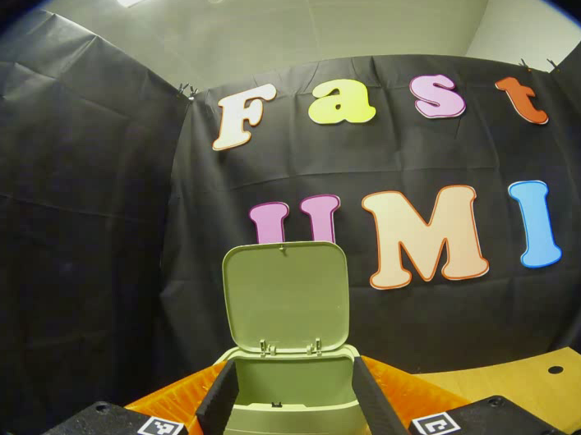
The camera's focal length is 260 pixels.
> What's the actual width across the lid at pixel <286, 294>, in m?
Best guess: 0.186 m.
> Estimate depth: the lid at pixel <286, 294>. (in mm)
That's 380 mm.
